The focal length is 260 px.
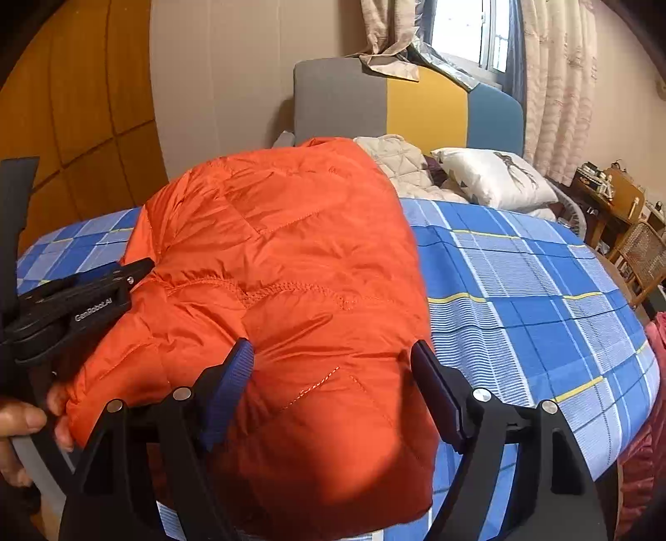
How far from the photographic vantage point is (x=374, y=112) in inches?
34.59

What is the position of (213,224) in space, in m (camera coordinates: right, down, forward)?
(-0.080, -0.037, 0.158)

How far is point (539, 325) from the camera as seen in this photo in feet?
0.852

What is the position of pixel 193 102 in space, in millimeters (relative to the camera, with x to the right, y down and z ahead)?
(-799, -1016, 1054)

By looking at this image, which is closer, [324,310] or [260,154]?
[324,310]

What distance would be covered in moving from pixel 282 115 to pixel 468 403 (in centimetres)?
145.3

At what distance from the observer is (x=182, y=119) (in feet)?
3.669

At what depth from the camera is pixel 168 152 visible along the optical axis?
4.126 feet

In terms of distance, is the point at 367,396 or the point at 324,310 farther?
the point at 324,310

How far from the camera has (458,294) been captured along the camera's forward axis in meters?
0.292

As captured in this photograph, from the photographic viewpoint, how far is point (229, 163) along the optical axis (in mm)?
199

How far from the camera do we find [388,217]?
18.1 centimetres

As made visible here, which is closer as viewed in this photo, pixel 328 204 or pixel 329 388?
pixel 329 388

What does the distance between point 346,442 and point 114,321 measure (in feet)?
0.456

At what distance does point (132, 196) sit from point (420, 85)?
1.537 m

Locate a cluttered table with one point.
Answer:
(616, 208)

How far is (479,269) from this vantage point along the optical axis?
0.337 m

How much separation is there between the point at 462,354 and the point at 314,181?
215 millimetres

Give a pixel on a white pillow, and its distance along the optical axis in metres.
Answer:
(491, 175), 0.678 metres

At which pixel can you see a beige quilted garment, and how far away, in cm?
(400, 167), 83.5 cm
